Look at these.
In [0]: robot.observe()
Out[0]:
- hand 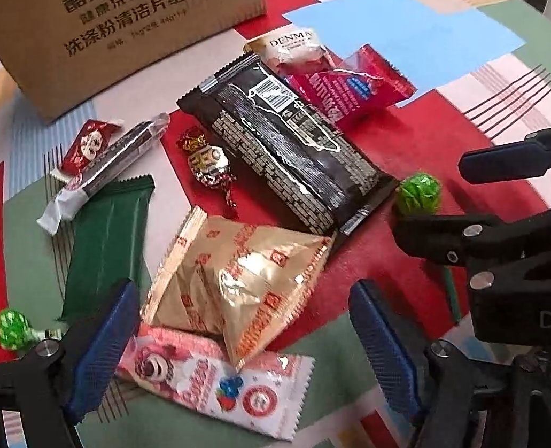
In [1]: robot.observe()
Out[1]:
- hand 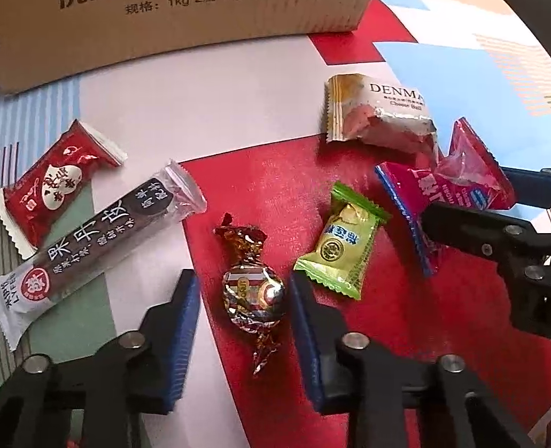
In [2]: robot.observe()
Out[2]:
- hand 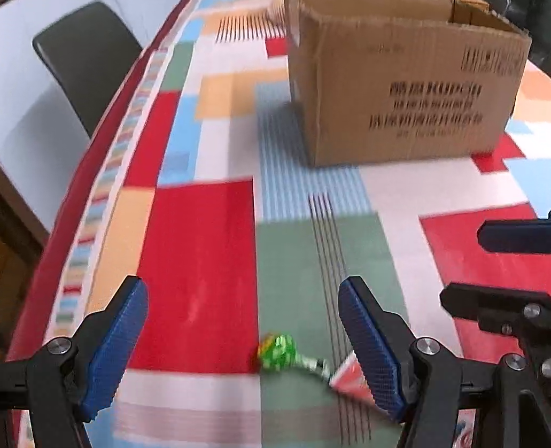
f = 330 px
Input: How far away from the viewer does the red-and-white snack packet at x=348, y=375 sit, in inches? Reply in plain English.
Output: The red-and-white snack packet at x=348, y=375 appears at a camera distance of 7.6 inches.
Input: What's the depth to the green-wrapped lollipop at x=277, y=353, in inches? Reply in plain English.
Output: Seen from the camera, the green-wrapped lollipop at x=277, y=353 lies at a depth of 7.6 inches.
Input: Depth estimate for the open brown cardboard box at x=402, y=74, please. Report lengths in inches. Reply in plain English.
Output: From the look of it, the open brown cardboard box at x=402, y=74 is 9.4 inches from the camera.
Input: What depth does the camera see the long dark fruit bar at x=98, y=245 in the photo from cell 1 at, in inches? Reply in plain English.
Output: Looking through the camera, the long dark fruit bar at x=98, y=245 in the photo from cell 1 is about 4.1 inches away.
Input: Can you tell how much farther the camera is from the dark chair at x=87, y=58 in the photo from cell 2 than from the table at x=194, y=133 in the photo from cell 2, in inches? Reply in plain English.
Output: The range offset of the dark chair at x=87, y=58 in the photo from cell 2 beyond the table at x=194, y=133 in the photo from cell 2 is 11.9 inches.
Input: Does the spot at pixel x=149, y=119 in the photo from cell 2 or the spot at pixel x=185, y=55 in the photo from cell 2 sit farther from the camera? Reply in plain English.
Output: Measured from the camera, the farther of the spot at pixel x=149, y=119 in the photo from cell 2 and the spot at pixel x=185, y=55 in the photo from cell 2 is the spot at pixel x=185, y=55 in the photo from cell 2.
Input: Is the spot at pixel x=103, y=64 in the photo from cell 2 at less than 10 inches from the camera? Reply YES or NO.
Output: NO
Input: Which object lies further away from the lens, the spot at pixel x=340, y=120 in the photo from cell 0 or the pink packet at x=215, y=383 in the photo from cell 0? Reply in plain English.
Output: Seen from the camera, of the spot at pixel x=340, y=120 in the photo from cell 0 and the pink packet at x=215, y=383 in the photo from cell 0 the further one is the spot at pixel x=340, y=120 in the photo from cell 0.
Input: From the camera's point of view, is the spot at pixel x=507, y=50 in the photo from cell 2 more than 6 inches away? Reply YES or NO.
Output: YES
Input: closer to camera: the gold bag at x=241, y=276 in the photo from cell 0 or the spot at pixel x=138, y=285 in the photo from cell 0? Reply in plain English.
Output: Between the gold bag at x=241, y=276 in the photo from cell 0 and the spot at pixel x=138, y=285 in the photo from cell 0, the one closer to the camera is the gold bag at x=241, y=276 in the photo from cell 0.
